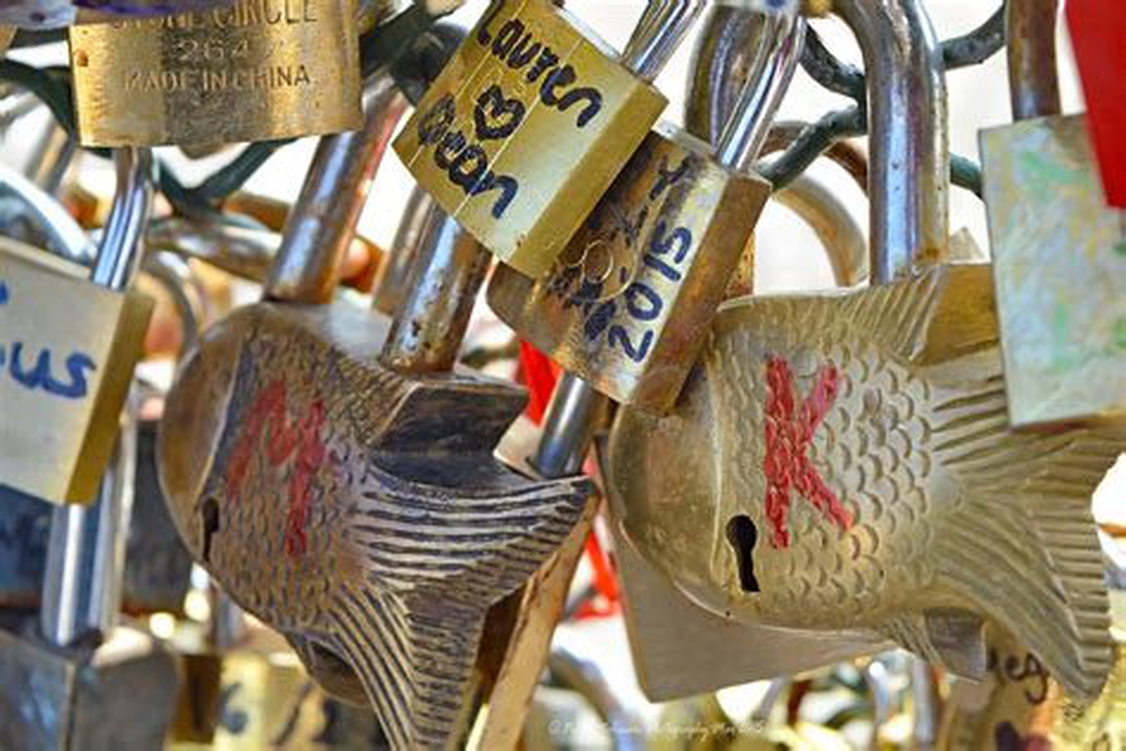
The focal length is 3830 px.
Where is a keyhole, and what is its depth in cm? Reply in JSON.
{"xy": [744, 550], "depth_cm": 56.7}
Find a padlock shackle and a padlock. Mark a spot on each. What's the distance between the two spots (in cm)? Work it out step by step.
Padlock shackle: at (333, 200), depth ≈ 65.6 cm
Padlock: at (656, 250), depth ≈ 55.8 cm
Difference in the image plane ≈ 5.4 cm
Depth difference = 65.6 − 55.8 = 9.8 cm
Total distance = √(difference in the image plane² + depth difference²) = √(5.4² + 9.8²) = 11.2 cm
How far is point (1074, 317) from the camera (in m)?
0.505
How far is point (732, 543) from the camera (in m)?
0.568
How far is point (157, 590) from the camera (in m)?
0.813
